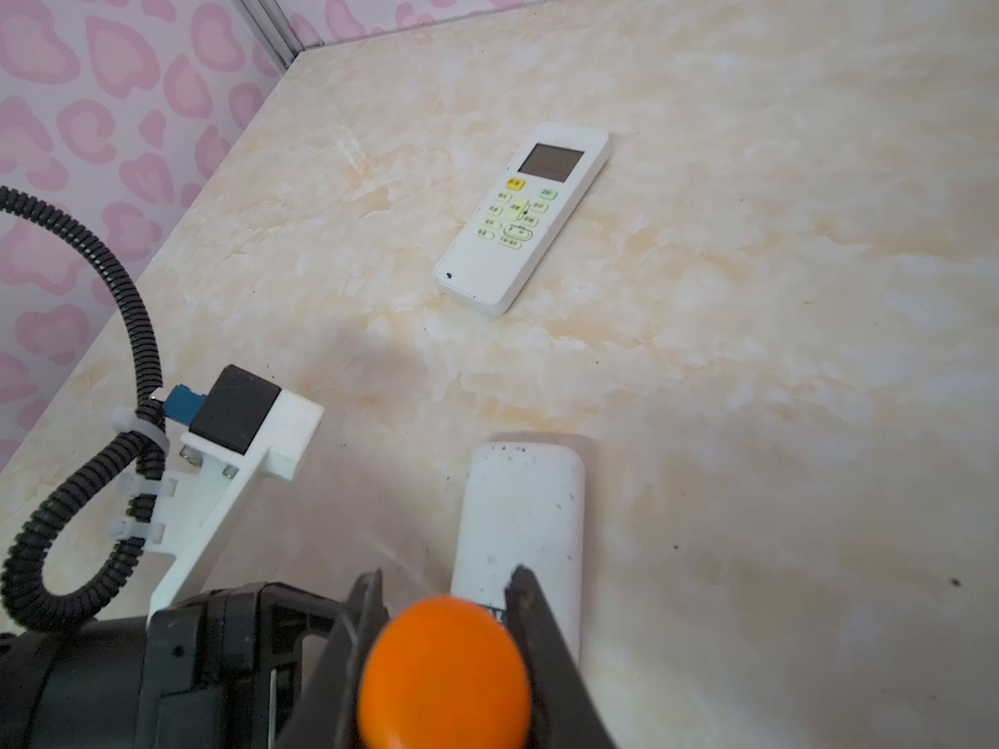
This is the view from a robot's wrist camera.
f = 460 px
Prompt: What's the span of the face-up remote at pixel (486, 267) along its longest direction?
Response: approximately 5.2in

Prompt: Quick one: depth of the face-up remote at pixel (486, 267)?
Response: approximately 10.9in

